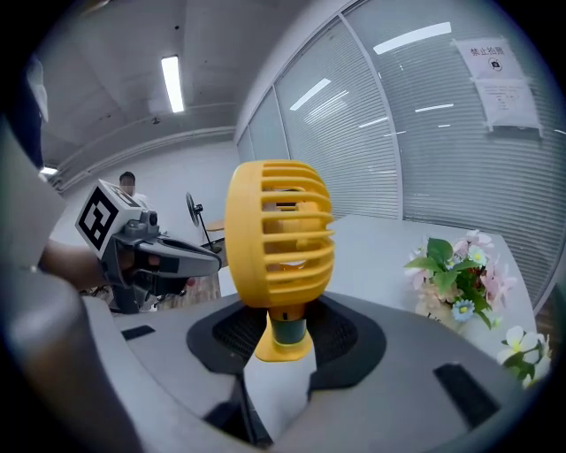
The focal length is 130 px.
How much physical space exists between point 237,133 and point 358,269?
345.9 cm

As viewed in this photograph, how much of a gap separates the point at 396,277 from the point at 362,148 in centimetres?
82.0

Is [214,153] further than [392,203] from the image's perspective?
Yes

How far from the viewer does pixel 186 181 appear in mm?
2685

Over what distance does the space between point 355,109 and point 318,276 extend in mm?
1099

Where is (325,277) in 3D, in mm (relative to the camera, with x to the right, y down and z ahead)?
(23, 30, 71)

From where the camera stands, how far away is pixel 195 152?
267.6 cm

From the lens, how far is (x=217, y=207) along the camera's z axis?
307.3cm

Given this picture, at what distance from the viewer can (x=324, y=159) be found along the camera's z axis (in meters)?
1.063

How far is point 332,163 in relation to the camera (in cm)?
100.5

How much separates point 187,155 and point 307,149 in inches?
122.32

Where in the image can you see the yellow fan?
(279, 232)

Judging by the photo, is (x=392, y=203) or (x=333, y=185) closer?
(x=392, y=203)

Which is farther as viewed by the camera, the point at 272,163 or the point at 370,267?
the point at 370,267

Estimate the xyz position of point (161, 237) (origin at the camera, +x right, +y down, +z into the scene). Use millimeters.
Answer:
(-182, 19, 153)

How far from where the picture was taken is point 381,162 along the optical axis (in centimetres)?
68.1

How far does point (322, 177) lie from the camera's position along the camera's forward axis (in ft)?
3.759

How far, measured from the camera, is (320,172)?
1145 mm
